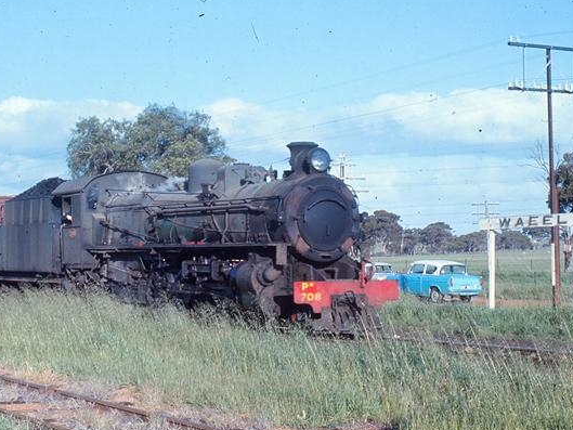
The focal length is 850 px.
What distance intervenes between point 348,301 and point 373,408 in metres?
5.94

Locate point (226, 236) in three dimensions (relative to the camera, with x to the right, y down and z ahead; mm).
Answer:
(-1128, 410, 16043)

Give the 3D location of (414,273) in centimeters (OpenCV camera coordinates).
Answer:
(478, 219, 3228)

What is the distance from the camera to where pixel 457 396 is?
862cm

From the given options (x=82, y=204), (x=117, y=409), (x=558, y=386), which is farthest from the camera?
(x=82, y=204)

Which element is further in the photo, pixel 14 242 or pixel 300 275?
pixel 14 242

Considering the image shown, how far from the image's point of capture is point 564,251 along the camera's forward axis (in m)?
40.5

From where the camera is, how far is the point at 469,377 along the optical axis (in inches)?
365

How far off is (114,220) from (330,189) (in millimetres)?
6036

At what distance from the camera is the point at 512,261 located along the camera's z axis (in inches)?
3150

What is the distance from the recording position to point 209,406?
33.1 ft

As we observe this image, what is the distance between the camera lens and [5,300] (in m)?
20.0

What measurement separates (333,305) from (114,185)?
7.49 metres

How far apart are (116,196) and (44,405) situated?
9.97m

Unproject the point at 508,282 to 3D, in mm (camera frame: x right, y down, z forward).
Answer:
(10502, 3183, 41121)

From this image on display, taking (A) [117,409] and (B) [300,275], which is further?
(B) [300,275]

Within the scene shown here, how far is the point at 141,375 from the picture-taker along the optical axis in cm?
1150

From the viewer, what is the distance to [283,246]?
1480 centimetres

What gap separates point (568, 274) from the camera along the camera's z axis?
44.3 m

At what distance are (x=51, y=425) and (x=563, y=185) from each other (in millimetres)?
36713

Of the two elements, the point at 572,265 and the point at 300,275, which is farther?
the point at 572,265

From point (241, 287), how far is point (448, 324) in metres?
6.19

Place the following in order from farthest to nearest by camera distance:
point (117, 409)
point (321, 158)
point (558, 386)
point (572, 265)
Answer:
point (572, 265)
point (321, 158)
point (117, 409)
point (558, 386)
